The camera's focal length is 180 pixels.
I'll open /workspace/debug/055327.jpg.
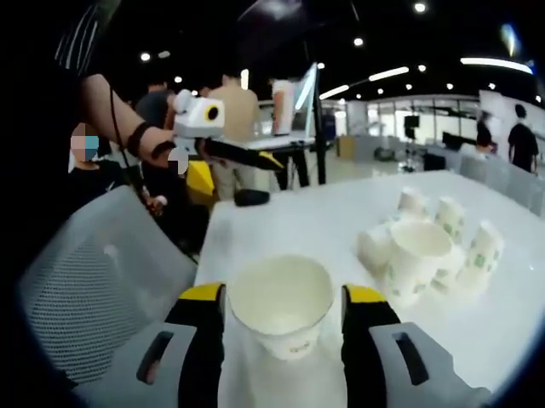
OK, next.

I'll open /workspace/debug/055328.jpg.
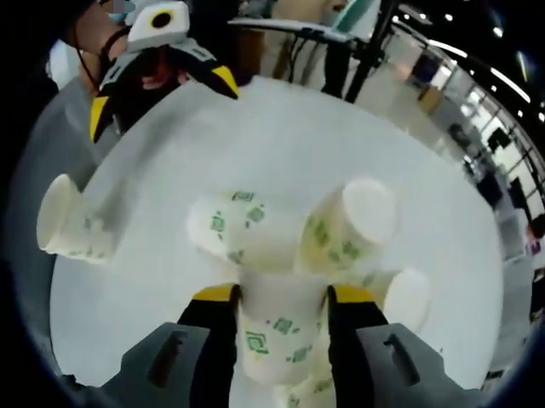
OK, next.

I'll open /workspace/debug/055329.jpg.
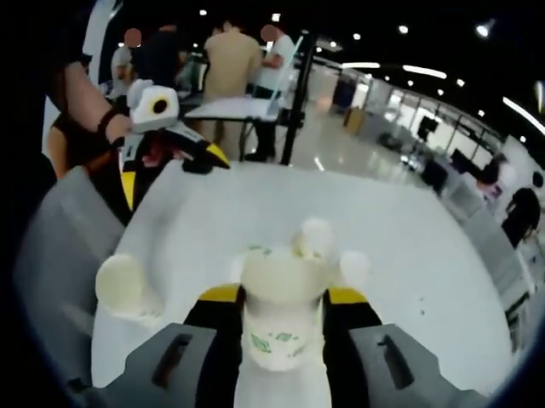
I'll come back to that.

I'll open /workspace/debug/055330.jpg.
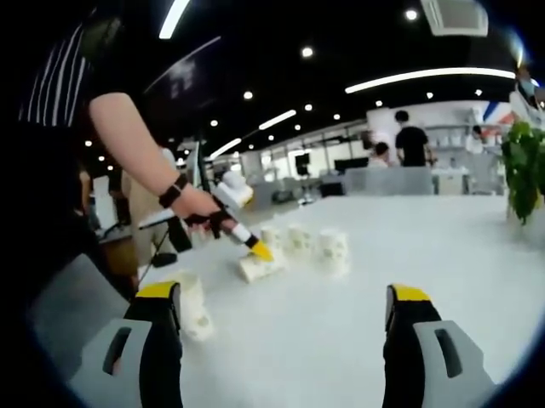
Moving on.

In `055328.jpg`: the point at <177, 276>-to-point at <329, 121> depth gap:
0.15m
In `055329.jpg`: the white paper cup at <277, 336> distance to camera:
0.09m
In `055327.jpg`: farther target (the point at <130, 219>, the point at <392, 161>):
the point at <392, 161>
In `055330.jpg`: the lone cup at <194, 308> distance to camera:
0.18m
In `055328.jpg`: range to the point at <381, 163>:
0.27m
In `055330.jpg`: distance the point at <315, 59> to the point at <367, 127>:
3.15m
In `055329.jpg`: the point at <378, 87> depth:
3.68m
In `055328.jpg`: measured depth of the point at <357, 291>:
0.10m
